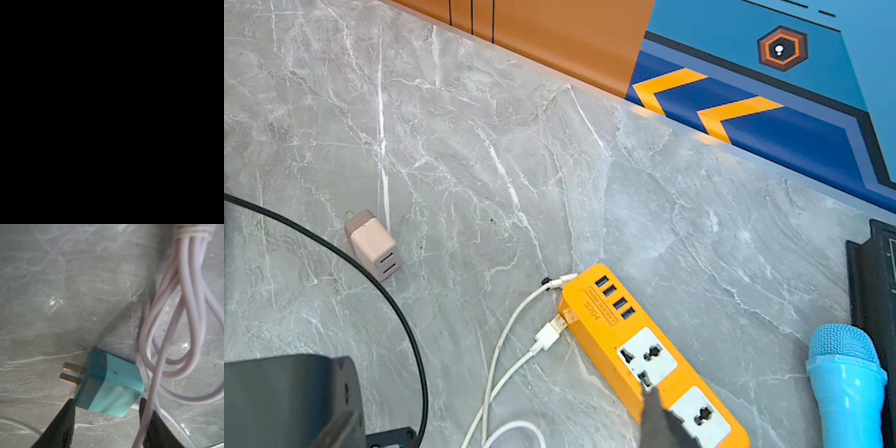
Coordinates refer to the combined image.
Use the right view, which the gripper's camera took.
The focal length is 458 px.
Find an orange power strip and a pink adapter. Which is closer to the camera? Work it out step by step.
Orange power strip: pixel (650, 368), depth ≈ 34.4 cm
Pink adapter: pixel (371, 243), depth ≈ 38.5 cm
Depths: 34.4 < 38.5
Answer: orange power strip
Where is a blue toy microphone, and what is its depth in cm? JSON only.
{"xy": [848, 412], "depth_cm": 32.7}
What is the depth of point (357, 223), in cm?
39.5
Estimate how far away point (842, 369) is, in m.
0.337
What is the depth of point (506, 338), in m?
0.382
